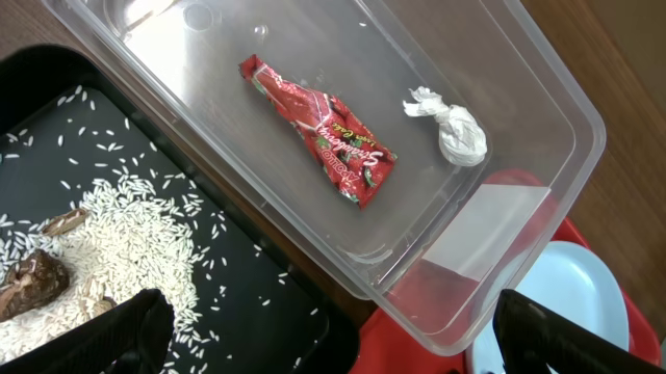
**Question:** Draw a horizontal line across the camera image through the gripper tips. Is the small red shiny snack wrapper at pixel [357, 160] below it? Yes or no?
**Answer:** No

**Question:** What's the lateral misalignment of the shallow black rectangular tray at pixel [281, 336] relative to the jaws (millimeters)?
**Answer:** Left: 38 mm

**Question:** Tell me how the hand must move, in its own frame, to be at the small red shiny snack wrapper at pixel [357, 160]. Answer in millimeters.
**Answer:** Right: 19 mm, down: 23 mm, forward: 172 mm

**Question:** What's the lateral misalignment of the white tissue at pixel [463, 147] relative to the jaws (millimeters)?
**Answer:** Right: 104 mm

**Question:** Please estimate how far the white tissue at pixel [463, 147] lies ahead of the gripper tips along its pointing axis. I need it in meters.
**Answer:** 0.185 m

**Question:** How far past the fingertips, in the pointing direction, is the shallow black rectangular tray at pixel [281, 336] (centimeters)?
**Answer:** 10.5 cm

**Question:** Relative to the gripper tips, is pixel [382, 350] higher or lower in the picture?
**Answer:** Lower

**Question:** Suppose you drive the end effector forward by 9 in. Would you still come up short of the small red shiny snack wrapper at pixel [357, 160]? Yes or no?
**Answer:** No

